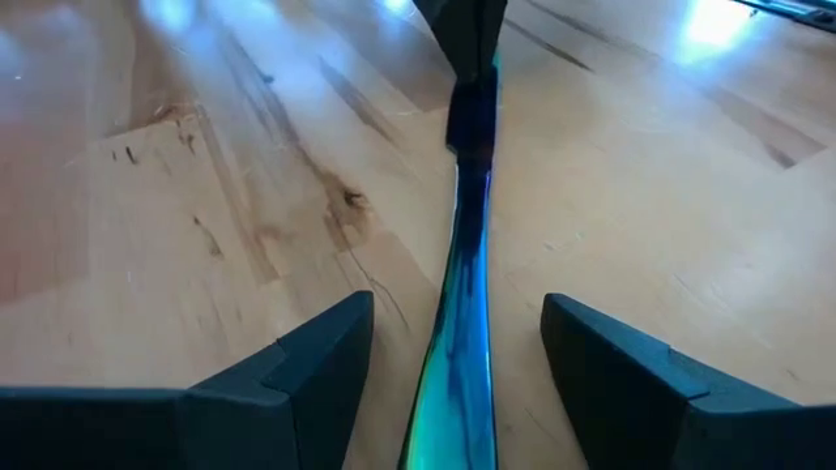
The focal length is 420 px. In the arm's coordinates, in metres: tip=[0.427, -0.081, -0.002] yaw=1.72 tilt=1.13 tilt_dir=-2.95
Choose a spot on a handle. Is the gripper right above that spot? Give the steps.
Handle: pixel (460, 313)
Going straight down, the gripper lands at: (461, 321)
Offset right in the picture ≈ 0.000 m
Offset up in the picture ≈ 0.002 m
Picture right, in the arm's axes = (cos(yaw), sin(yaw)) = (cos(1.72), sin(1.72)) = (-0.149, 0.989)
Picture up, in the arm's axes = (-sin(yaw), cos(yaw)) = (-0.989, -0.149)
Move = offset right · picture right + offset up · picture up = 0.000 · (-0.149, 0.989) + 0.002 · (-0.989, -0.149) = (-0.002, 0.000) m
Goal = tip + move = (0.427, -0.081) + (-0.002, 0.000) = (0.425, -0.081) m
Length of the move = √((-0.002)² + 0.000²) = 0.002 m
Lined up (within 0.02 m)? 0.002 < 0.02, so yes
